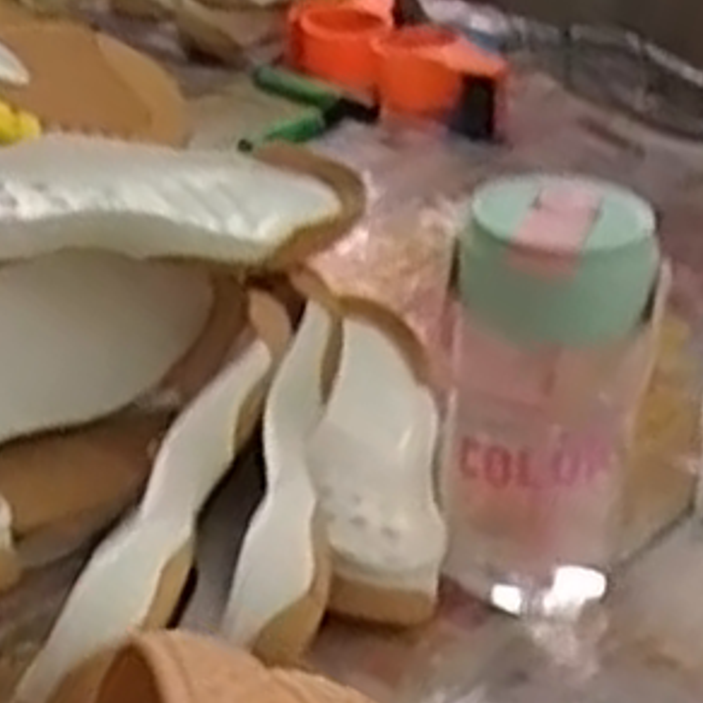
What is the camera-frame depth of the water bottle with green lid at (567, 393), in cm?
76.7
